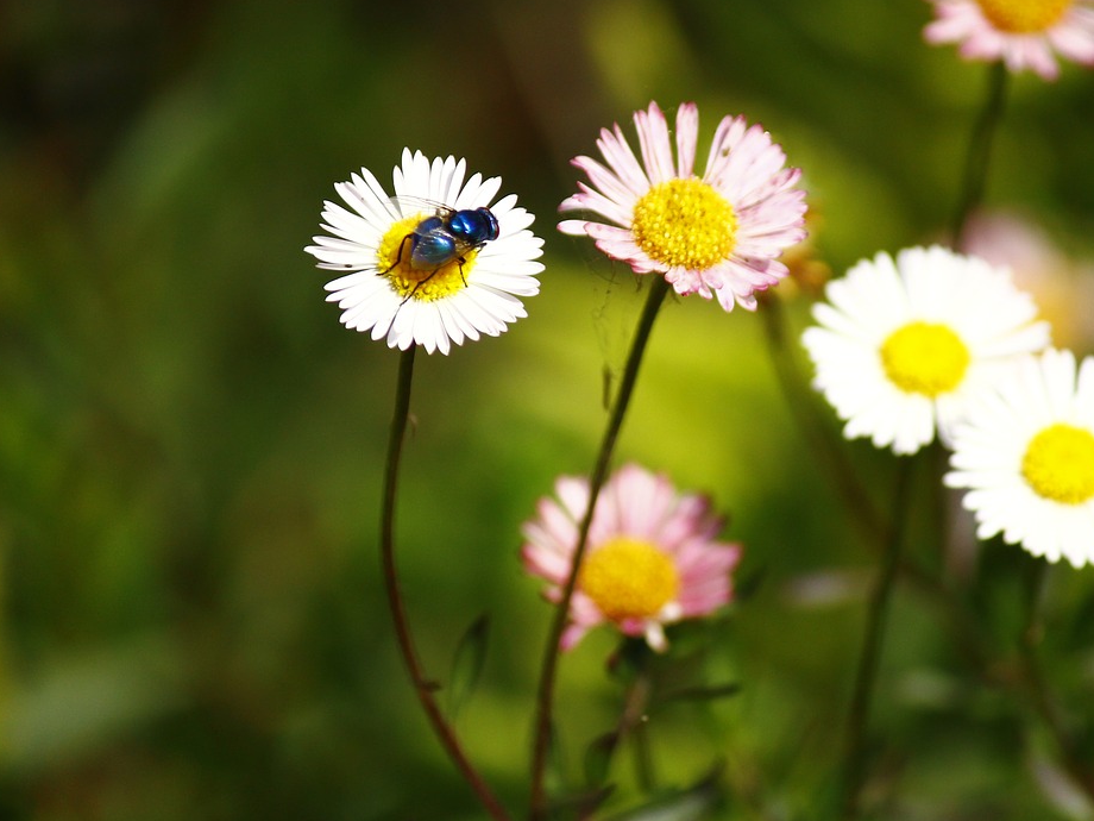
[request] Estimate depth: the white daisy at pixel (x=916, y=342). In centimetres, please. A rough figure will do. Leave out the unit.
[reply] 17
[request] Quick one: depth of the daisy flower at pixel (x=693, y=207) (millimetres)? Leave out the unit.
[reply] 154
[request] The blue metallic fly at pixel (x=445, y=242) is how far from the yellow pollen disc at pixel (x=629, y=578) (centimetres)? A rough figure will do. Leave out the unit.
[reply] 3
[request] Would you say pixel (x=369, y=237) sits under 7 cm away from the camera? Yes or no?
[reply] No
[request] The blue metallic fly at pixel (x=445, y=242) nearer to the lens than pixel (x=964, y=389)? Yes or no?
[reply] Yes
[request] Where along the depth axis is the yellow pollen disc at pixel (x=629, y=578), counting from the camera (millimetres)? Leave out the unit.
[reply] 166
